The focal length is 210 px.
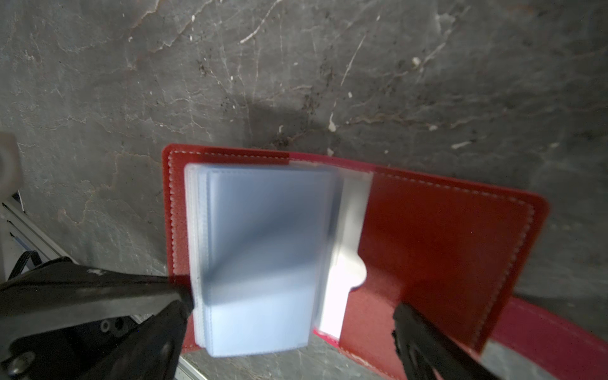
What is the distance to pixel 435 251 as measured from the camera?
90mm

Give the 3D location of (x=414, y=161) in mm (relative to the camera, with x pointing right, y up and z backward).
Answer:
(54, 12, -93)

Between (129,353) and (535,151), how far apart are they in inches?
5.88

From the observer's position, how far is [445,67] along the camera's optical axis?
0.081 meters

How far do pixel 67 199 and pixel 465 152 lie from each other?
1.258 ft

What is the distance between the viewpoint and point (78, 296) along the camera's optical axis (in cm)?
9.4

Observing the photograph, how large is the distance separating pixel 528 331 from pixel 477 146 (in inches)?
2.81

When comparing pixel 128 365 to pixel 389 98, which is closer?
pixel 128 365

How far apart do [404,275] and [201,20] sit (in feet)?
0.547

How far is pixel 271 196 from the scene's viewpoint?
0.090 meters

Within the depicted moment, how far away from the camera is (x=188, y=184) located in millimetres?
93

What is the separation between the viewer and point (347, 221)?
0.345 ft

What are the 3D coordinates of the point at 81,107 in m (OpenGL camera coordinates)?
(-0.196, 0.073, -0.198)

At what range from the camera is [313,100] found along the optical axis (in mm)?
105

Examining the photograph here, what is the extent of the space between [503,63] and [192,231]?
136 mm

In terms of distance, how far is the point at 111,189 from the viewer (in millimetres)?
207

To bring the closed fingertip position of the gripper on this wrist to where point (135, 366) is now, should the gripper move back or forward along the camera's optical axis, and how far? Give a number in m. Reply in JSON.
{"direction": "back", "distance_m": 0.030}

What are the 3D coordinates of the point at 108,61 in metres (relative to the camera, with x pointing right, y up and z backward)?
(-0.143, 0.095, -0.167)

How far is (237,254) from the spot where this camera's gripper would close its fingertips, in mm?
33

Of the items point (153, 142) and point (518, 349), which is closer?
point (518, 349)

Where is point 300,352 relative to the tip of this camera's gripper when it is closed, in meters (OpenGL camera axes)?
(0.007, -0.054, -0.051)

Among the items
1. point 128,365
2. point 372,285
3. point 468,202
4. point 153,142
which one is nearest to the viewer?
point 128,365

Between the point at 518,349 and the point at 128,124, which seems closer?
the point at 518,349

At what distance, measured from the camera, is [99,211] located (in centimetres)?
22.8

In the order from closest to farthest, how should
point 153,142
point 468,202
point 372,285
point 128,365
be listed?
point 128,365, point 468,202, point 372,285, point 153,142

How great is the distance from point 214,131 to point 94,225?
0.216m

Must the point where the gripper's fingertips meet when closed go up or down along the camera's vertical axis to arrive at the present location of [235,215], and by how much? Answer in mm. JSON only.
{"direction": "up", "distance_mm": 40}
